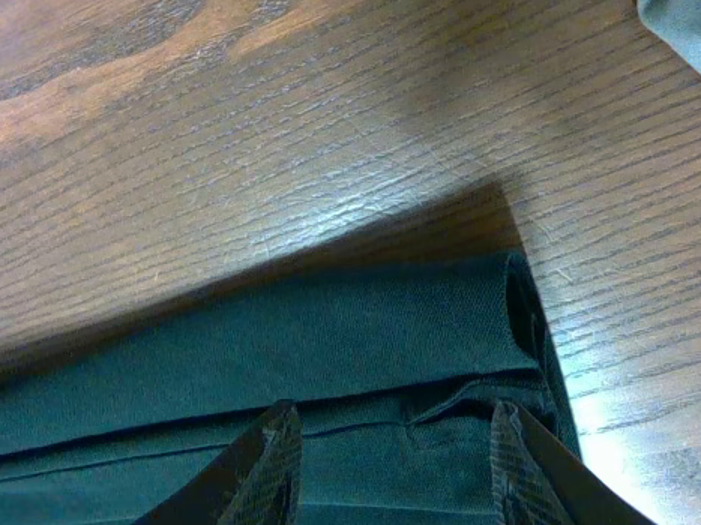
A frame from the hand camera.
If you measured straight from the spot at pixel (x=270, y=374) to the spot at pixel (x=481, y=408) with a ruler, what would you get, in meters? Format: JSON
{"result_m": 0.074}
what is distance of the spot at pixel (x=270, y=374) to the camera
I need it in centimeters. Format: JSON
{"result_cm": 17.6}
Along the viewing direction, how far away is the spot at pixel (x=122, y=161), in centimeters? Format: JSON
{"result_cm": 17.6}
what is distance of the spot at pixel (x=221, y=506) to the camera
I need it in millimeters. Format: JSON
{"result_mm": 59}
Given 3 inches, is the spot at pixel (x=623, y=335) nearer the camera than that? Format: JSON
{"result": false}
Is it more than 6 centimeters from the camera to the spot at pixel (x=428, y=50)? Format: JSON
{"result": true}
